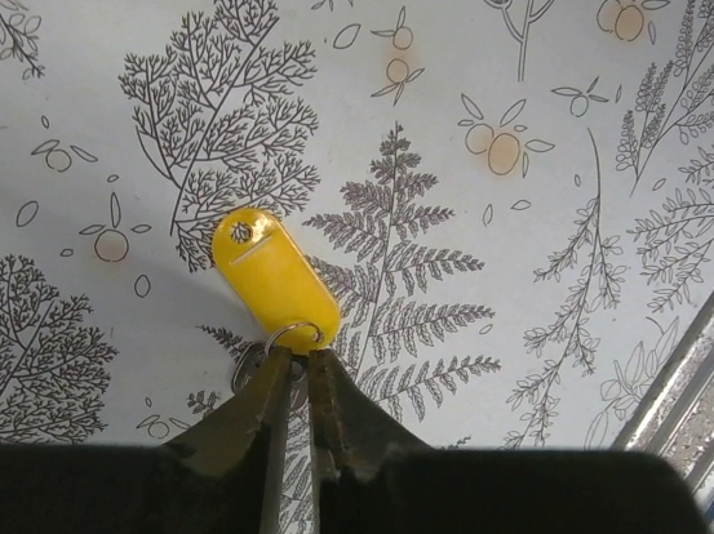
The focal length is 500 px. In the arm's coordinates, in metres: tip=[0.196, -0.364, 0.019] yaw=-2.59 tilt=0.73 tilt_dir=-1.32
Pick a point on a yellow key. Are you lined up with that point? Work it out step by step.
Yellow key: pixel (274, 281)
Spot straight below the gripper: (290, 352)
Offset right in the image ≈ -0.006 m
Offset up in the image ≈ 0.023 m
Image right, in the arm's axes = (cos(yaw), sin(yaw)) = (cos(-2.59), sin(-2.59)) = (-0.852, -0.524)
Image up, in the arm's axes = (-sin(yaw), cos(yaw)) = (0.524, -0.852)
Move = offset right × image right + offset up × image up = -0.006 × (-0.852, -0.524) + 0.023 × (0.524, -0.852) = (0.017, -0.016) m
New position = tip + move = (0.196, -0.364) + (0.017, -0.016) = (0.213, -0.380) m
Length of the move = √(0.017² + (-0.016)²) = 0.023 m
Lined up (within 0.02 m)? 0.023 ≥ 0.02, so no
